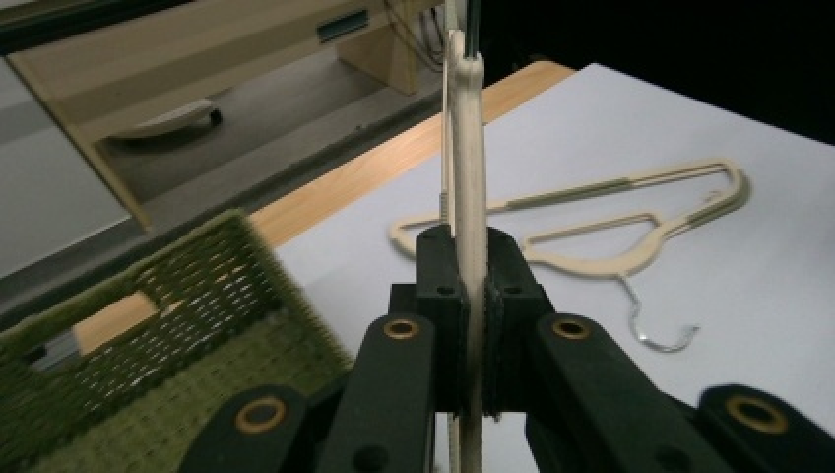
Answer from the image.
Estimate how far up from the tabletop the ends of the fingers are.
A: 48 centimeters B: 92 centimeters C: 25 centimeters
C

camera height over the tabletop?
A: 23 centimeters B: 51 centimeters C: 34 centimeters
C

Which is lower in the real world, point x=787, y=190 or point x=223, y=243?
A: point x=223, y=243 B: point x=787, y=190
B

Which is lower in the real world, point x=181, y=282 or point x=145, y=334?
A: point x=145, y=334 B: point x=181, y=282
A

